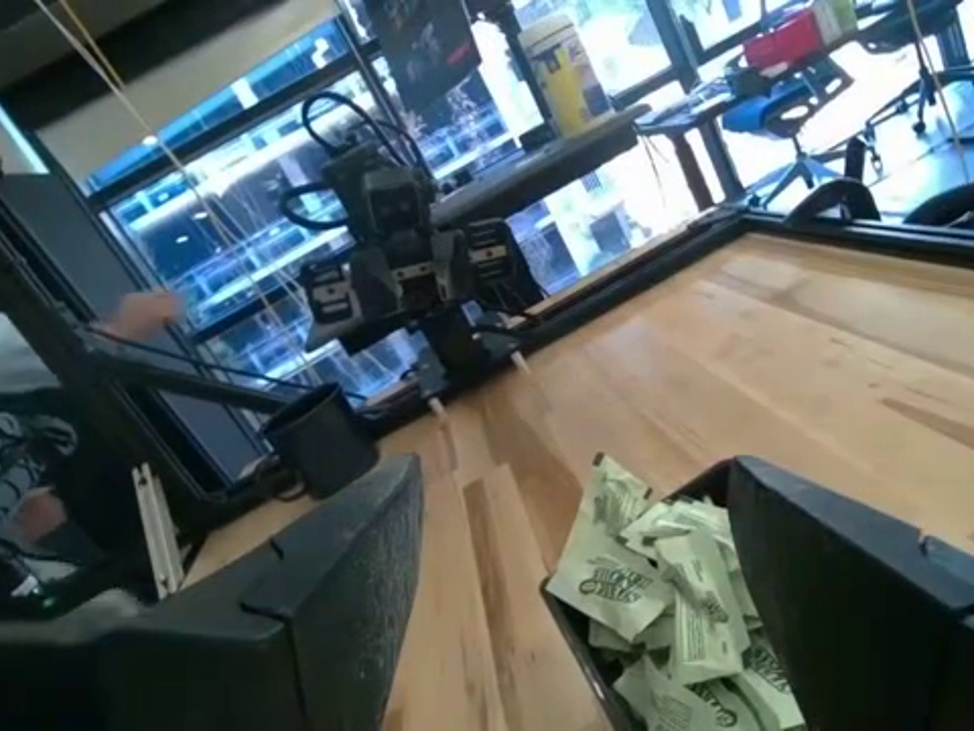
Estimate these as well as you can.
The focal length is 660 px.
[request] Measured from the camera, what are the coordinates of the pale sachet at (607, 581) along x right, y down, z forward? Please use cm.
[reply] (3.6, 9.5, 28.9)
